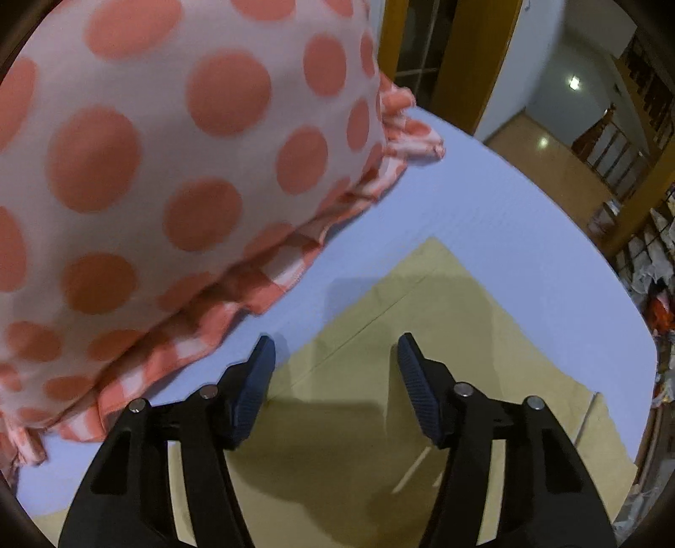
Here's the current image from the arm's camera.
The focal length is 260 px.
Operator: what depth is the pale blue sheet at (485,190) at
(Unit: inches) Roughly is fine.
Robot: It's about 7 inches away.
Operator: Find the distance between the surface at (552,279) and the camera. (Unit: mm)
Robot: 148 millimeters.
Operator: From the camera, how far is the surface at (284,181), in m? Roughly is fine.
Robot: 0.08 meters, roughly.
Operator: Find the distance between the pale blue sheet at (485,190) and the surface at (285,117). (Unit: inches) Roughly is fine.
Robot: I'd say 7 inches.
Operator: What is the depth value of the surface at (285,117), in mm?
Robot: The camera is 67 millimeters from the surface at (285,117).
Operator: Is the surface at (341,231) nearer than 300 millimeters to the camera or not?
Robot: yes
